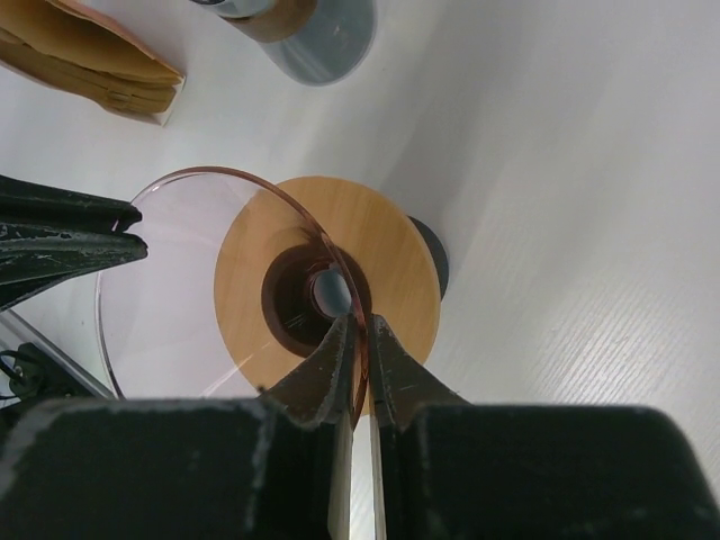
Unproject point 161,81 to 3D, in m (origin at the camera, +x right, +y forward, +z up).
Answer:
(-0.180, 0.386, 0.170)

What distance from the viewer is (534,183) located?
0.30 m

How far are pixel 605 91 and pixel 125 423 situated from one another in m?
0.33

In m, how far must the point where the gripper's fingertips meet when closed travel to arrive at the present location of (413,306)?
0.06

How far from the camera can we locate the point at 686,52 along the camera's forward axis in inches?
10.36

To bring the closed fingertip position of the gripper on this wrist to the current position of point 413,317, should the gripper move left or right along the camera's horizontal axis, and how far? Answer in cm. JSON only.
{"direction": "right", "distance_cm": 2.3}

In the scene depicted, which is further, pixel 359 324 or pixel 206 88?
pixel 206 88

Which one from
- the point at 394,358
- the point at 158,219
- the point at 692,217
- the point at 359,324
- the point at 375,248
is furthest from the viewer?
the point at 692,217

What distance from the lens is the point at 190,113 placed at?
0.40m

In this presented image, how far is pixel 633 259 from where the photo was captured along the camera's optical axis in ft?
0.93

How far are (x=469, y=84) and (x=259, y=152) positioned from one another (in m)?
0.18

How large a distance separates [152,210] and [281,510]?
0.17 meters

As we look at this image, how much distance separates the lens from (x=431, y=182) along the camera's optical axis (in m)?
0.33

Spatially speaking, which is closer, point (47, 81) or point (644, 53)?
point (644, 53)

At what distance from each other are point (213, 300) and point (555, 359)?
0.23m

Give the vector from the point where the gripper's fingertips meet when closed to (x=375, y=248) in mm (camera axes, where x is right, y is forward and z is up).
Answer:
(6, 54, 28)

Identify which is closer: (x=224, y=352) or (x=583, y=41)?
(x=224, y=352)

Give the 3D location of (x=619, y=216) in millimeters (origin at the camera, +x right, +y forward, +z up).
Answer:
(166, 285, 37)

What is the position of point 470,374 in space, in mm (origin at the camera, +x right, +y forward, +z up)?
(79, 331, -76)

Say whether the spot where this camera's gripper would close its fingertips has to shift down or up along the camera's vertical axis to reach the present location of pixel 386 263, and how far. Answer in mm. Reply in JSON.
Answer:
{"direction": "up", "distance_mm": 21}

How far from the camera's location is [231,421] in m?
0.03

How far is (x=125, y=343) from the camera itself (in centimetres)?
19.2

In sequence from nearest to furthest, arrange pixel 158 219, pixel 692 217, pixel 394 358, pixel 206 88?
pixel 394 358 < pixel 158 219 < pixel 692 217 < pixel 206 88

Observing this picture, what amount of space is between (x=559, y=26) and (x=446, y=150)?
106 millimetres

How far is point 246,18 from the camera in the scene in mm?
253

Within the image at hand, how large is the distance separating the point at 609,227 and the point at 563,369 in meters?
0.10

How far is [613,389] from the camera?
0.30 meters
